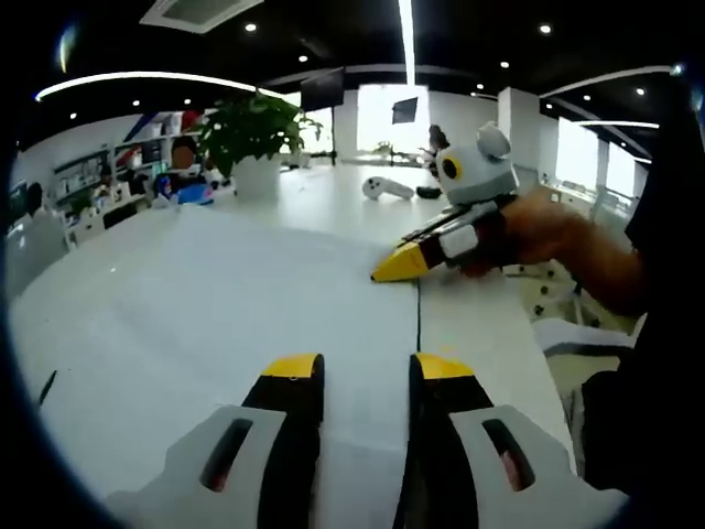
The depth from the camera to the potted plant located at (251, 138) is 49.4 cm.
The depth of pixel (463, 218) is 20.1 cm.
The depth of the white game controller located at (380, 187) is 56.4 cm.
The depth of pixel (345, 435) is 8.8 cm.
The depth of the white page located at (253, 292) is 20.0 cm.
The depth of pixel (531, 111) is 316.1 cm.
